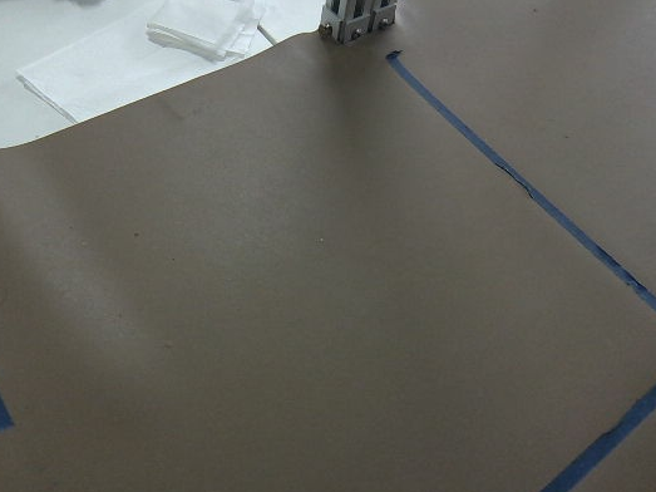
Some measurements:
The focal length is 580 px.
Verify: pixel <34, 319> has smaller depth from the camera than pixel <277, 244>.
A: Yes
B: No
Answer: A
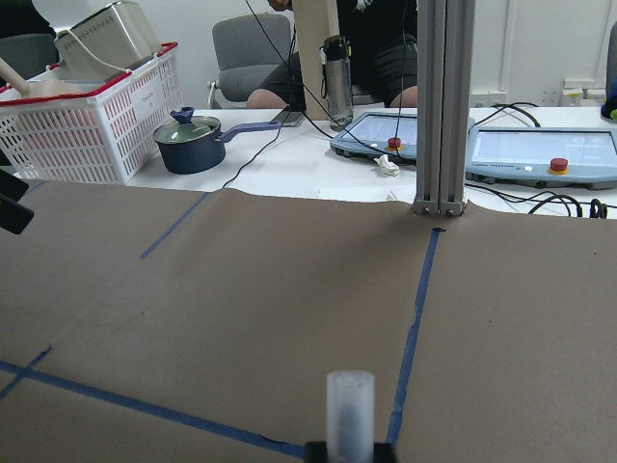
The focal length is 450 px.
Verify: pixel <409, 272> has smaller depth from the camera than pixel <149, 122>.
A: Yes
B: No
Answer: A
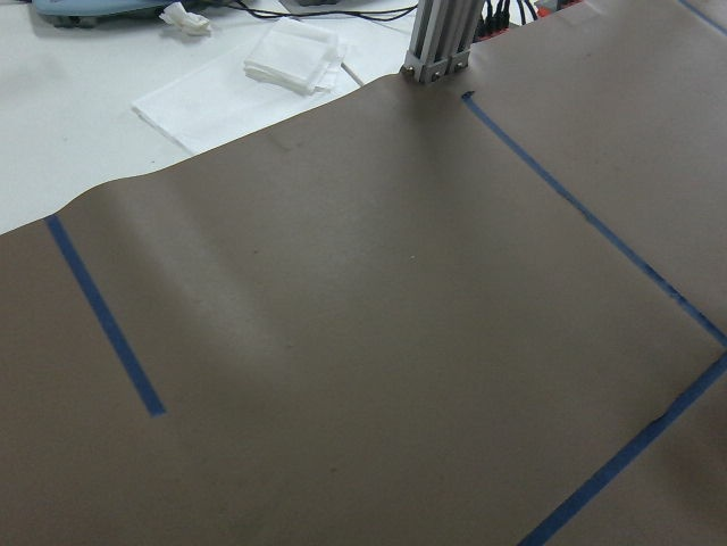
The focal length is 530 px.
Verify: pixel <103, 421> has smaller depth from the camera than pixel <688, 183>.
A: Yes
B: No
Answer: A
